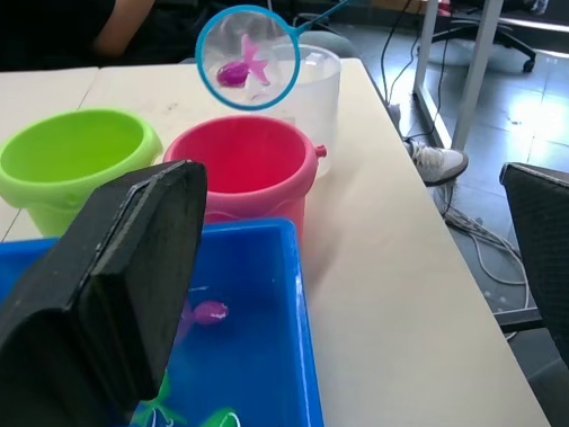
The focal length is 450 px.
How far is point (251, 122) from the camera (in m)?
0.35
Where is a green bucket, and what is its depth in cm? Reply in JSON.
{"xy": [52, 165], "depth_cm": 36.3}
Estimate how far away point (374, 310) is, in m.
0.34
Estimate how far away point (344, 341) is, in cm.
31.1
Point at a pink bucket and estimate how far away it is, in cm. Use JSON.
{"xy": [259, 161], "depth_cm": 37.3}
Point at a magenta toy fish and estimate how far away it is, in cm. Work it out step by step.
Pixel: (232, 74)
Opposite edges: (235, 60), (268, 84)
Size in pixels = √((268 - 235)² + (84 - 60)²) = 41 px
Physical size ≈ 3.1 cm
Depth = focal length · physical size / size in pixels = 450 · 3.1 / 41 = 34.0 cm
